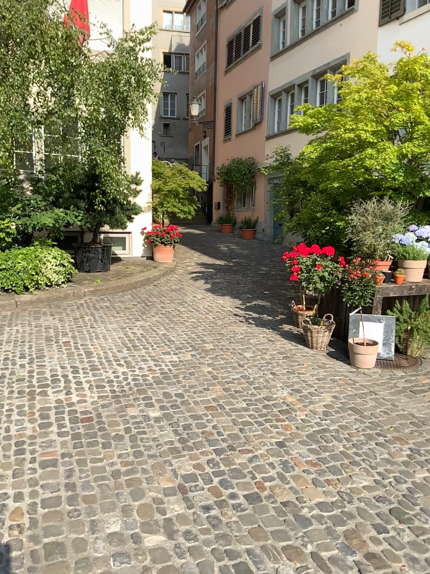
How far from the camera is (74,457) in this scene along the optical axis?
2768mm

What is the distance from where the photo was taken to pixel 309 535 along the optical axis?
2.22 meters

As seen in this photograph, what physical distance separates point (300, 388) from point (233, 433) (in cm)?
103

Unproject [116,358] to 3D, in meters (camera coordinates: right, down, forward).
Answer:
(-0.94, 0.69, 4.50)

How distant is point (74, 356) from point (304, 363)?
2.22 m

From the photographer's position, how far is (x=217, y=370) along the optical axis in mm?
4352

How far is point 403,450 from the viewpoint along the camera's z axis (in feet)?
10.0

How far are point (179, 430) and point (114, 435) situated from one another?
421 mm

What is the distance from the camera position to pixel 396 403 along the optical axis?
12.3 feet

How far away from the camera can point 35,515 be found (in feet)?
7.42

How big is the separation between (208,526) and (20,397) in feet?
6.47

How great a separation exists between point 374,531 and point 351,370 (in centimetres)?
232

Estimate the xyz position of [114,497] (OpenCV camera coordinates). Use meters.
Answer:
(-0.52, 1.08, 2.42)

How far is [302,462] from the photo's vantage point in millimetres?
2855

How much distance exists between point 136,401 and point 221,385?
0.76m

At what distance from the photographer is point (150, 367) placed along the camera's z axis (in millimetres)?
4316

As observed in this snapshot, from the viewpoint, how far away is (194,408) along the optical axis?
3.52m

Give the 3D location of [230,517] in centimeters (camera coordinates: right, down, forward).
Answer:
(7, 113, 231)
